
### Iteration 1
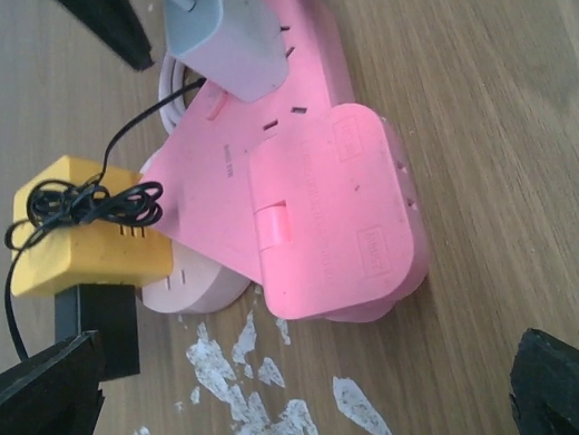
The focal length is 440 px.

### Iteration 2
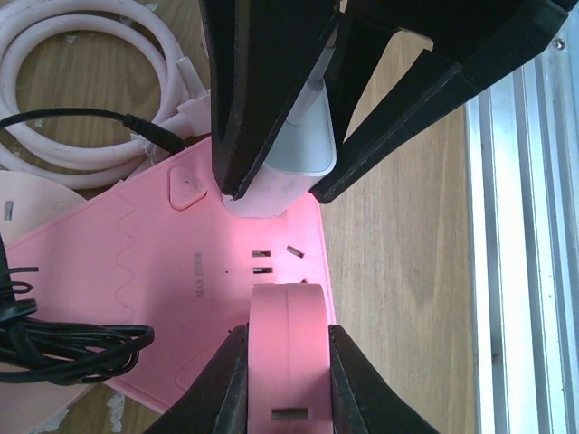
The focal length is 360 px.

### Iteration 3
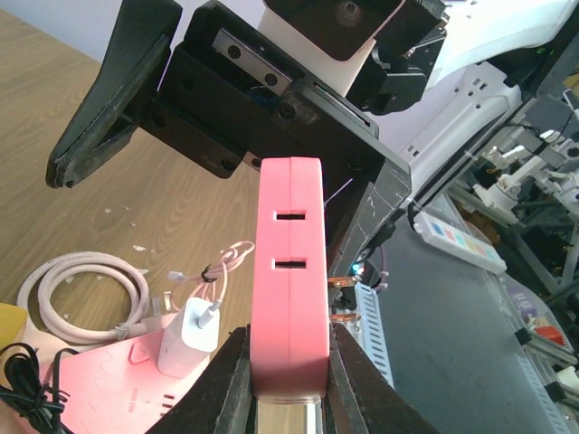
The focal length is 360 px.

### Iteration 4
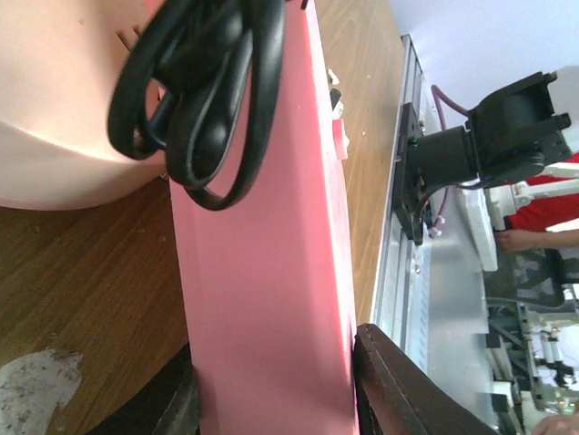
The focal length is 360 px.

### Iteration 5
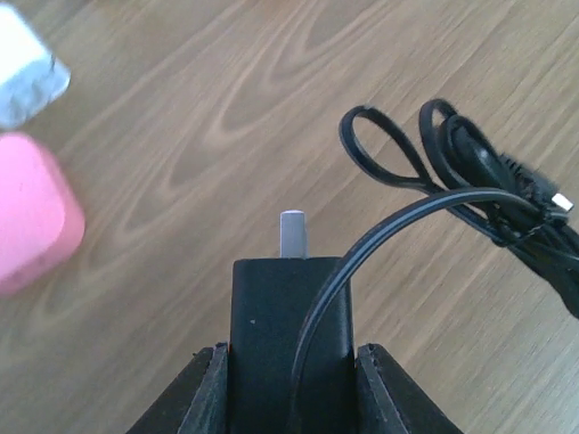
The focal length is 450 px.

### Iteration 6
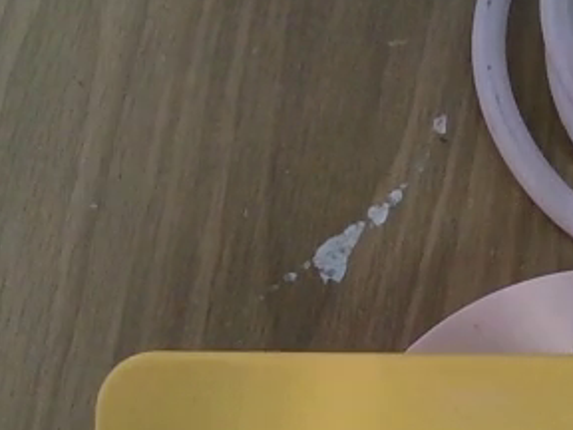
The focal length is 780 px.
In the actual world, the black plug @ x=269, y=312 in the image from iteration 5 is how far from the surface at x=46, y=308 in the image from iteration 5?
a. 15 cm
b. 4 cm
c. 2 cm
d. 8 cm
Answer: a
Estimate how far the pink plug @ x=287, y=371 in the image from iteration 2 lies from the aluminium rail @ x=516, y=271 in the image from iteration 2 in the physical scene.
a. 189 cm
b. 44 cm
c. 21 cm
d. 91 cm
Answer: c
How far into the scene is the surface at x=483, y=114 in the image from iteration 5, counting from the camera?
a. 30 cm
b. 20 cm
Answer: b
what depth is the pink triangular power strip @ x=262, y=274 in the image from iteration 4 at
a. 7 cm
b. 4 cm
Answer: a
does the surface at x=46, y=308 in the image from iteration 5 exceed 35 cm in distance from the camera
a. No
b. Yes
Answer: a
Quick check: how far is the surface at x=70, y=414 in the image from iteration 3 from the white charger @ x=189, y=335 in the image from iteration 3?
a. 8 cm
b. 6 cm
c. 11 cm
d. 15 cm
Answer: a
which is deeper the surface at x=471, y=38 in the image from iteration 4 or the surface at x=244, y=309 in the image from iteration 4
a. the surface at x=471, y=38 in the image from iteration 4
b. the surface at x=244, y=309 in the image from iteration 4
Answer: a
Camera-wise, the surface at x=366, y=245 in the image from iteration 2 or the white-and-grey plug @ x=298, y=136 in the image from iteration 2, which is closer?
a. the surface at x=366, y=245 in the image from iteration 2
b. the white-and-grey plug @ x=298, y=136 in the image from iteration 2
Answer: b
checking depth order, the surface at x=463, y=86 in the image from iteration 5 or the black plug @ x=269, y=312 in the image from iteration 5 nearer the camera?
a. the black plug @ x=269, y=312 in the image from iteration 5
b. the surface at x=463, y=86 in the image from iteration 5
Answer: a
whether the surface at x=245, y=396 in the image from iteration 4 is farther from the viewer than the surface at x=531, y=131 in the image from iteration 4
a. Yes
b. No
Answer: b
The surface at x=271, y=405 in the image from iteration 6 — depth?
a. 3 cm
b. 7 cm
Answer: b
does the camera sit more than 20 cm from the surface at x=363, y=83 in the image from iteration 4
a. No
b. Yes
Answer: b
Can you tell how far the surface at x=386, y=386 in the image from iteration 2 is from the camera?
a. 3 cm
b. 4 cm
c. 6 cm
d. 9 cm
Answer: c
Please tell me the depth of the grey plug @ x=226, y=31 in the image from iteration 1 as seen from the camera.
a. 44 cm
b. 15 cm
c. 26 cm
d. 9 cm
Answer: b
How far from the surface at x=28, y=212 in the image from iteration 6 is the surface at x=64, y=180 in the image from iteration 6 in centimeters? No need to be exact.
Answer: 1 cm
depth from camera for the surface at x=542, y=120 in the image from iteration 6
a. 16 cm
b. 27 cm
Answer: a
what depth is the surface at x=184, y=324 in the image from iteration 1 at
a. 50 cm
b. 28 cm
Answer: b
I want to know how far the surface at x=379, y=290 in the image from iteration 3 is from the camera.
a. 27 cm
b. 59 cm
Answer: b
